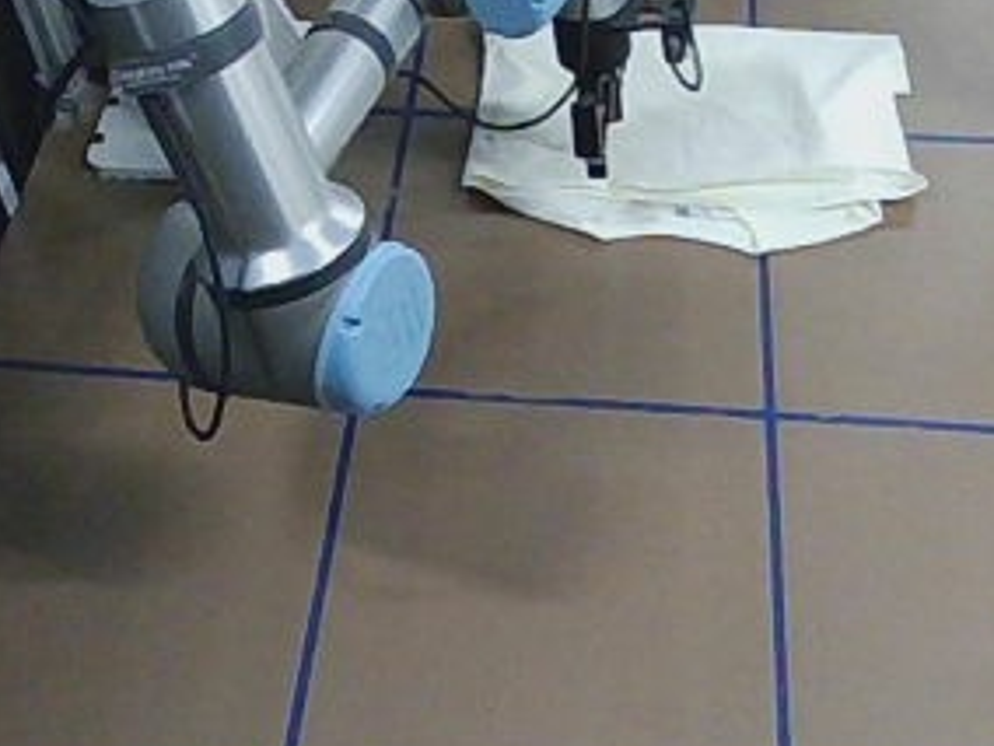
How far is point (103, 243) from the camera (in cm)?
136.0
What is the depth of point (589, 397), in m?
1.24
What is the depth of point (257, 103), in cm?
75.0
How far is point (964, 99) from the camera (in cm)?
149.6
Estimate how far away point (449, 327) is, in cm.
129.5
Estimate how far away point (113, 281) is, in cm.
132.9
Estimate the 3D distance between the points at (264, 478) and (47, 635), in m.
0.23
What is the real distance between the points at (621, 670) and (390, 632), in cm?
19.9
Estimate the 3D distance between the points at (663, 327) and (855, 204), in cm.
26.8
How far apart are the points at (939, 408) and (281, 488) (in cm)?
62.7
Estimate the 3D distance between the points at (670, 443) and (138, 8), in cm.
66.6
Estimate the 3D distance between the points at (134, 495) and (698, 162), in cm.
69.6
